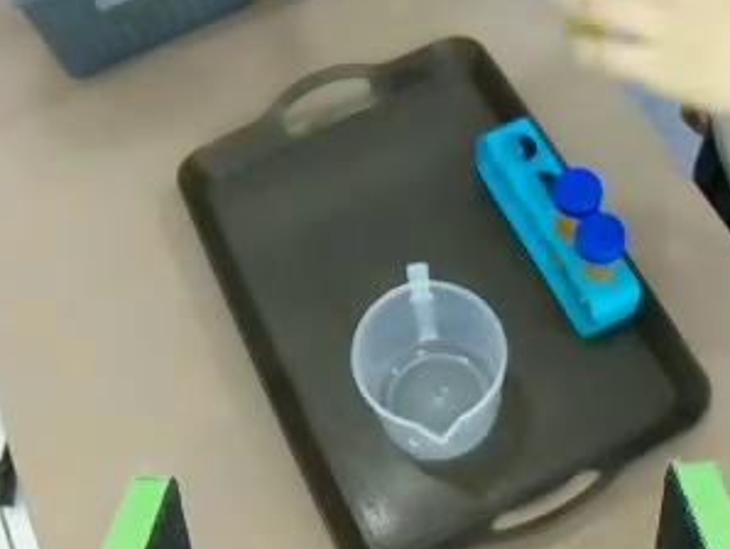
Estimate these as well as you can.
Looking at point x=138, y=185 and the blue rack seen at x=537, y=209, what sits nearer the lens is the blue rack seen at x=537, y=209.
Looking at point x=327, y=82 and point x=601, y=415, what sits nearer the lens is point x=601, y=415.
Looking at point x=327, y=50 and point x=493, y=133, what sits nearer the lens is point x=493, y=133.
Point x=388, y=167 sits 73.5 centimeters from the camera.
From the lens, point x=180, y=300 is about 71.6 centimeters away.
As the crow flies, the blue rack seen at x=537, y=209 to point x=493, y=133 is 7.6 centimeters.
